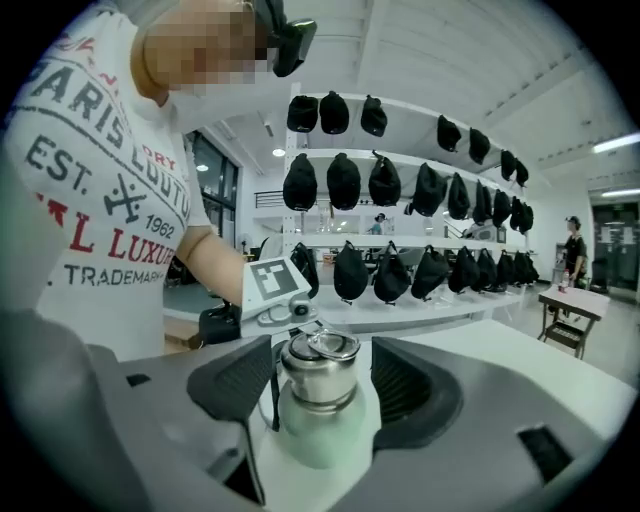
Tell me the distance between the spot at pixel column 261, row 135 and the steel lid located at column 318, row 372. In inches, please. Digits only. 229.3
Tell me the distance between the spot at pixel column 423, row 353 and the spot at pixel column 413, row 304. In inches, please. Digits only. 34.0
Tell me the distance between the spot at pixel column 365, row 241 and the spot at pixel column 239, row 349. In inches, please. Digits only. 25.2
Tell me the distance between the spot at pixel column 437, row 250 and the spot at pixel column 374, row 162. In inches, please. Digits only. 21.1
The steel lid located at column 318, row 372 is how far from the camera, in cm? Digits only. 7.3
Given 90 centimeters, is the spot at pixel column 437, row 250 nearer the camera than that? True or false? true
